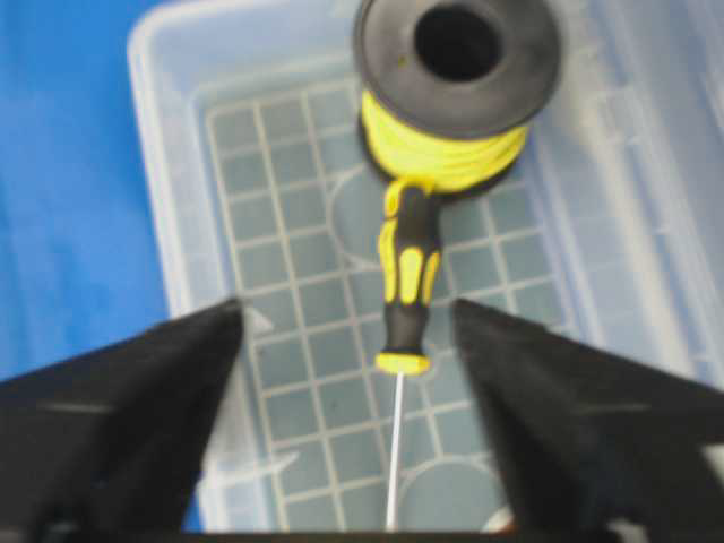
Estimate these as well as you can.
In this picture, how far from the camera is point (496,279)?
(a) 67 cm (b) 35 cm
(b)
In this picture, how far from the camera is point (190,483)?
(a) 12 cm (b) 6 cm (c) 2 cm (d) 3 cm
(a)
In this picture, how far from the camera is point (377,230)?
(a) 8 cm (b) 36 cm (c) 4 cm (d) 17 cm
(b)
In this picture, how far from the camera is point (198,465)?
(a) 8 cm (b) 13 cm
(b)
In this picture, how far from the camera is point (104,488)?
(a) 9 cm (b) 4 cm
(a)
In this picture, how far from the camera is point (557,419)?
(a) 14 cm (b) 10 cm
(b)
